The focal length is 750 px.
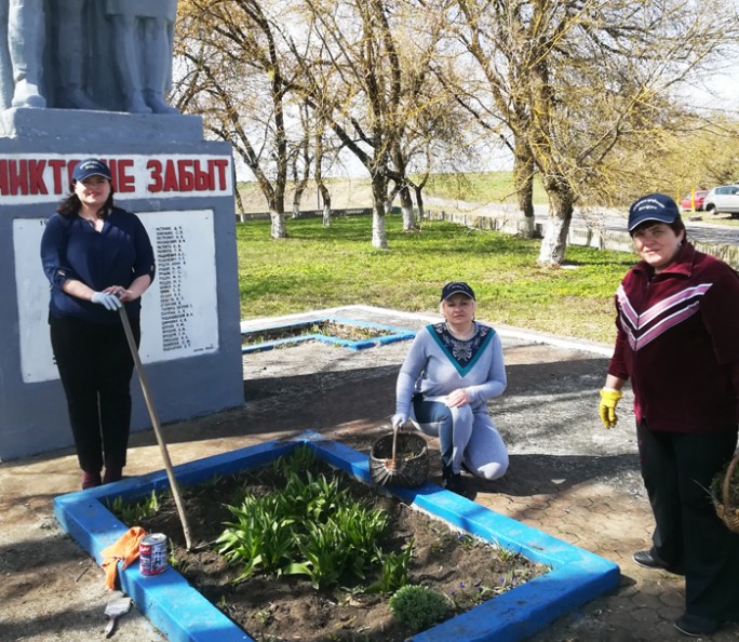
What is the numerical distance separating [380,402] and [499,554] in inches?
108

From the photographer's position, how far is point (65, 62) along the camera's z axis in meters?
5.36

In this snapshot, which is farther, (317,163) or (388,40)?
(317,163)

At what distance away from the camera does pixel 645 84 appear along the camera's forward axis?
12.1 m

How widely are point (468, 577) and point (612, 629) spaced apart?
607 mm

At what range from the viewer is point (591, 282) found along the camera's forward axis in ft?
43.0

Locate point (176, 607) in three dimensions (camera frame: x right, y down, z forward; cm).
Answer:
(-73, 109, 286)

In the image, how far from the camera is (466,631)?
270 centimetres

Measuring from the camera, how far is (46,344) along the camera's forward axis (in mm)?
4887

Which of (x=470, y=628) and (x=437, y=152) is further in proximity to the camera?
(x=437, y=152)

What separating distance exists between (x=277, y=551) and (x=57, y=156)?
3.02m

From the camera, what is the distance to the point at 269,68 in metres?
19.2

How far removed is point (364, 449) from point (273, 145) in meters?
18.3

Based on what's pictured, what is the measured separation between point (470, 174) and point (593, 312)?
16361 mm

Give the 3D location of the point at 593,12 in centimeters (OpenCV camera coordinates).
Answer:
(380, -523, 1277)

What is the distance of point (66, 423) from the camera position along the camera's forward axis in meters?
5.02

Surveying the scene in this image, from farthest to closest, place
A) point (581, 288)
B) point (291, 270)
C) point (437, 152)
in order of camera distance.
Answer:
1. point (437, 152)
2. point (291, 270)
3. point (581, 288)

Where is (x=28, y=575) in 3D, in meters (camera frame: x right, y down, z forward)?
(-1.52, 1.14, 3.36)

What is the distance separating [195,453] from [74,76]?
9.30 ft

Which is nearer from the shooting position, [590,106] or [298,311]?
[298,311]

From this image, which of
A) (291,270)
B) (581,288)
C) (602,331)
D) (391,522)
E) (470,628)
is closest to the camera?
(470,628)

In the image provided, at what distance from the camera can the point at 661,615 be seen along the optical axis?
297 centimetres

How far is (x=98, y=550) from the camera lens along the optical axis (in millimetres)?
3402
